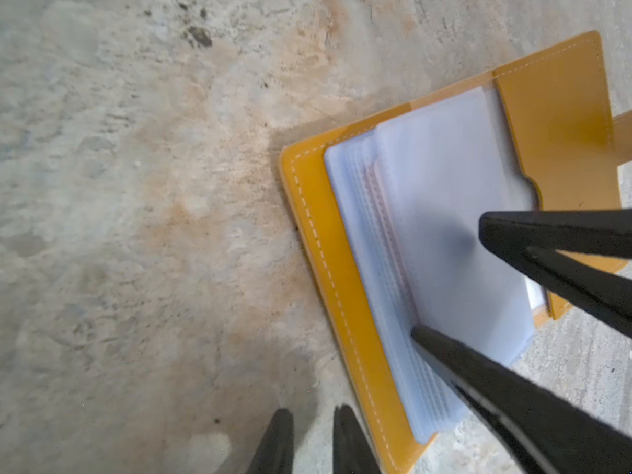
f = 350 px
**Would you say the little book near (332,249) is less than 7 centimeters from the gripper's fingertips?
A) Yes
B) No**
A)

